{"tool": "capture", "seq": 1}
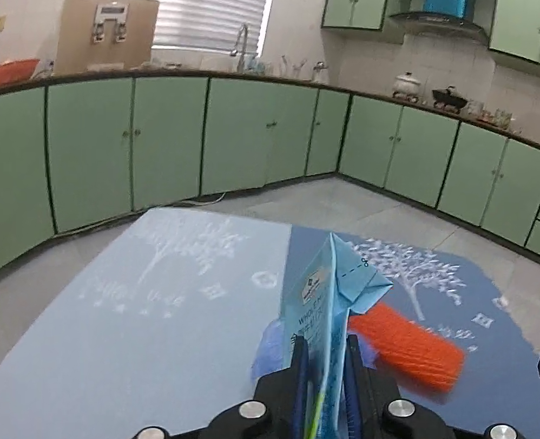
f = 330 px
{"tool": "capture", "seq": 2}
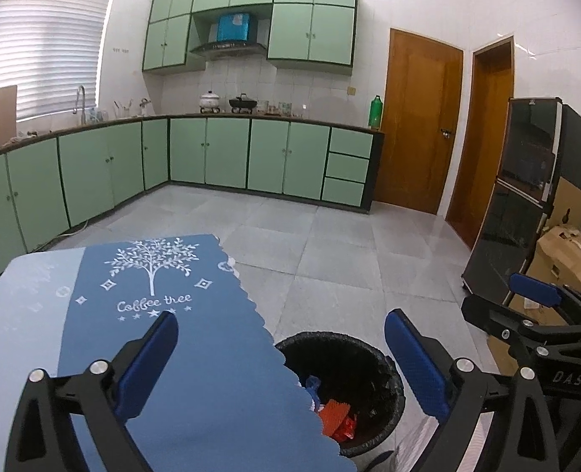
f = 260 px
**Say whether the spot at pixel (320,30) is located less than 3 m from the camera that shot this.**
Yes.

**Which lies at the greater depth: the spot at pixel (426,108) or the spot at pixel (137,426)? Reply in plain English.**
Probably the spot at pixel (426,108).

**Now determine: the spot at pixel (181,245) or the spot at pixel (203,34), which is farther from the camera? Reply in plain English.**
I'd go with the spot at pixel (203,34).

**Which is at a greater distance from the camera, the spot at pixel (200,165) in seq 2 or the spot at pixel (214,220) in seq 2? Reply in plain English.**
The spot at pixel (200,165) in seq 2, I'd say.

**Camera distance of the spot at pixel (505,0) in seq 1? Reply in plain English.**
About 1.53 m.

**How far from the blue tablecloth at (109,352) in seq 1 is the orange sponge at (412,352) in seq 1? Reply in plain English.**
It comes to 0.29 m.

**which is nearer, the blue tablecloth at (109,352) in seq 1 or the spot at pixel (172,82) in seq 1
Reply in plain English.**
Closer: the blue tablecloth at (109,352) in seq 1

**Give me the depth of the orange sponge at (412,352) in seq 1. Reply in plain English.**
Roughly 0.27 m.

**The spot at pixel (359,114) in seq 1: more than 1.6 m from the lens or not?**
Yes.

